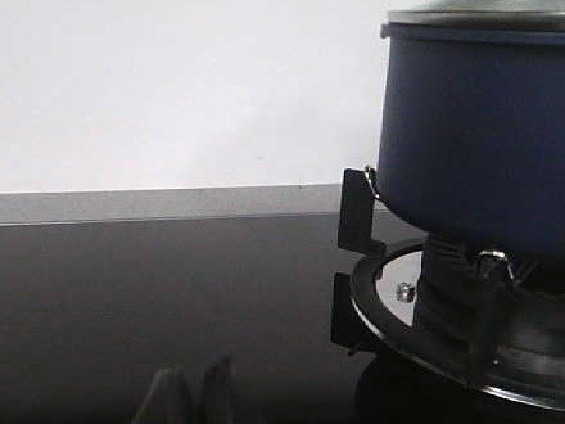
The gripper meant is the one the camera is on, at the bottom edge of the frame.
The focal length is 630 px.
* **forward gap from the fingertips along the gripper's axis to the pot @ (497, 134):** 13.5 cm.
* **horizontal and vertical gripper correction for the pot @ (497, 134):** Right by 11.4 cm; up by 2.4 cm.
